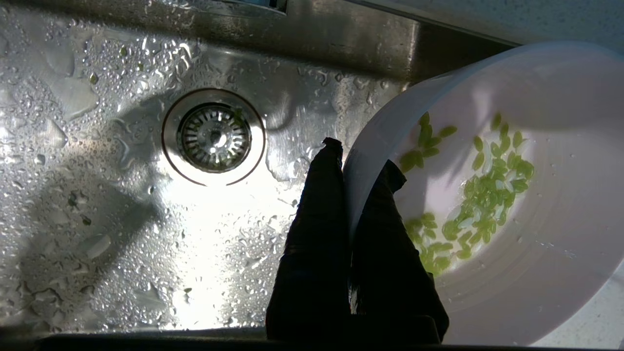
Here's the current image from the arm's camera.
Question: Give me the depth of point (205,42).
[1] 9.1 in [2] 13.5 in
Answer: 2

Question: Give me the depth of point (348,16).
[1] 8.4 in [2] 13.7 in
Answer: 2

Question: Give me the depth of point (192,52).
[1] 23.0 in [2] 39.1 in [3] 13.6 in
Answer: 3

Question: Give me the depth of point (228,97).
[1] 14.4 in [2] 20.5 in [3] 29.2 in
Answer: 1

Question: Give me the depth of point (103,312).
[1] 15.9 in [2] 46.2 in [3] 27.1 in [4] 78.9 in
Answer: 1

